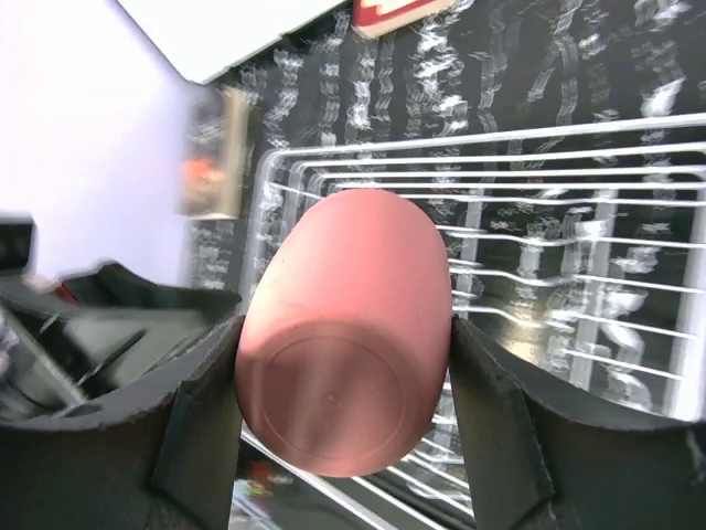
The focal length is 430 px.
<question>Am I right that the spot at (511, 473) is closer to the camera than the spot at (22, 159), or not?</question>
<answer>yes</answer>
<question>i need the depth for the spot at (538, 307)
Report lengths in cm. Number only.</question>
<answer>38.0</answer>
<question>Depth reading at the spot at (482, 384) in cm? Number only.</question>
<answer>10.3</answer>
<question>From the camera's point of view, is the spot at (73, 211) more than 200 cm away?</question>
<answer>no</answer>
<question>Next, the distance between the spot at (22, 159) and the spot at (448, 131). Report lengths in cm. Number only.</question>
<answer>62.7</answer>
<question>In this picture, how far from the camera is the spot at (448, 131) in cm? Number only.</question>
<answer>45.8</answer>
